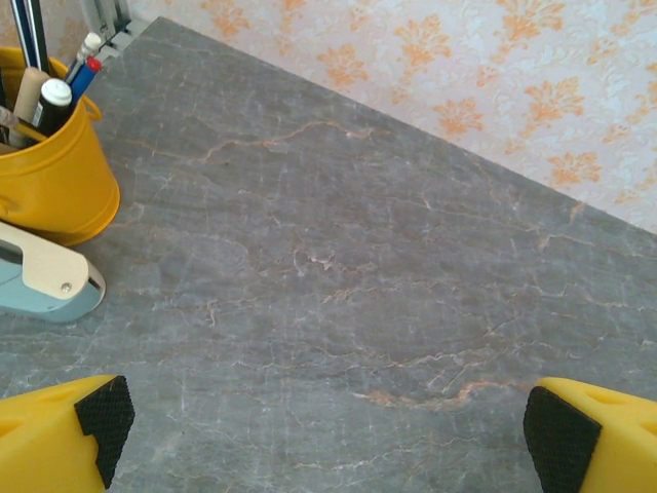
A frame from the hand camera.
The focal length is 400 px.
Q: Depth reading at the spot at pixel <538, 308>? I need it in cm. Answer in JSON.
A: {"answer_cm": 40.1}
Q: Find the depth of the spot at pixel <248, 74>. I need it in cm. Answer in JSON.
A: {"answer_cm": 46.4}
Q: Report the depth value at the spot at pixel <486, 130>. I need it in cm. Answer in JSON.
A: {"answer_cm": 45.4}
